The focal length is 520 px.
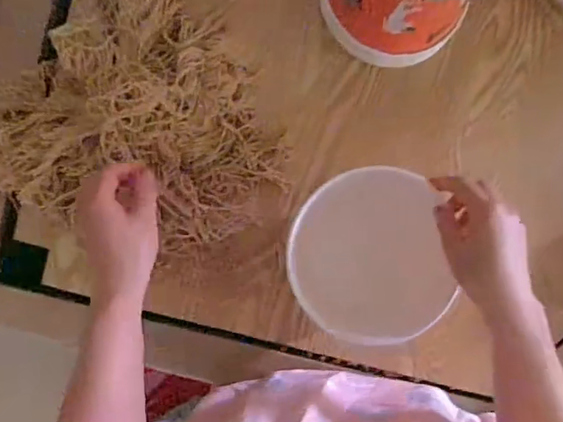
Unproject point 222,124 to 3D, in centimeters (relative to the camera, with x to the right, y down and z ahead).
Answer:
(-6.4, -9.3, 58.7)

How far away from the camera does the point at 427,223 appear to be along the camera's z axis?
0.49 m

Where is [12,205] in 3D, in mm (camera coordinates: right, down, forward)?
(-298, -4, 596)

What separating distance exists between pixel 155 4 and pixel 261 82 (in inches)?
5.32

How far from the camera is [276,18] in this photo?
0.62 meters

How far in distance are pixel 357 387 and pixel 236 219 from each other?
0.763ft

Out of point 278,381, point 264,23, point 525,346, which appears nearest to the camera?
point 525,346

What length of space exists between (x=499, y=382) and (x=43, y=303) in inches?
19.28

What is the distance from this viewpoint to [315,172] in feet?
2.02

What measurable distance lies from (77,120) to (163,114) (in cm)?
8.8

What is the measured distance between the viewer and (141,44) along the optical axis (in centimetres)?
57.4

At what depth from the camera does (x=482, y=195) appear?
0.44m

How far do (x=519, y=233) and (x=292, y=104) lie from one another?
0.963 feet

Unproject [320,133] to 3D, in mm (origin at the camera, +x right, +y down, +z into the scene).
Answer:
(46, -87, 606)

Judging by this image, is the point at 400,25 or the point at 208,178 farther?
the point at 208,178

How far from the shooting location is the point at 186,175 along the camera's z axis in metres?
0.58

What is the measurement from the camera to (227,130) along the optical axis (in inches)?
23.18

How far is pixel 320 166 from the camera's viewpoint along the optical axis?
0.62 metres

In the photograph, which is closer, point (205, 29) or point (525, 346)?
point (525, 346)

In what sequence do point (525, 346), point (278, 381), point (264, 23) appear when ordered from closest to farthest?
point (525, 346) < point (278, 381) < point (264, 23)

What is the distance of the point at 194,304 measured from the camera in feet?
1.93

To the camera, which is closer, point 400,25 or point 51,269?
point 400,25

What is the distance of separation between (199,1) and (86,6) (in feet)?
0.38
